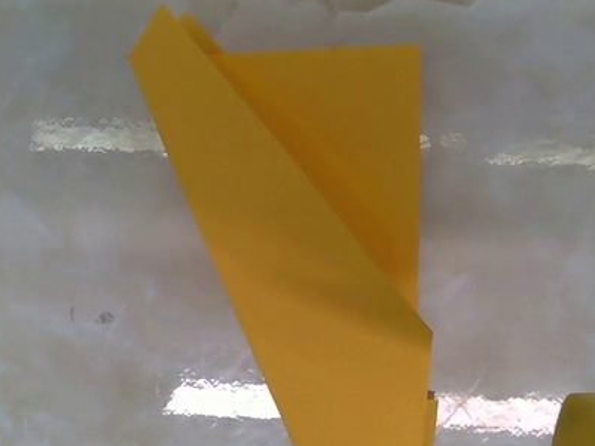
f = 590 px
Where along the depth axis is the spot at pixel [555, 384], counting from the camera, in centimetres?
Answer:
16.9
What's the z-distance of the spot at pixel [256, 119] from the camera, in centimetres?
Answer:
13.8
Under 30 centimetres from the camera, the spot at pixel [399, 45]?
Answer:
yes
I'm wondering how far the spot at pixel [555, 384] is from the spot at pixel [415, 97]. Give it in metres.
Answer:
0.092
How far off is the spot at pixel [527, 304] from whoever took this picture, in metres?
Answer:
0.166
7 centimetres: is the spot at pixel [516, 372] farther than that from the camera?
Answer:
yes
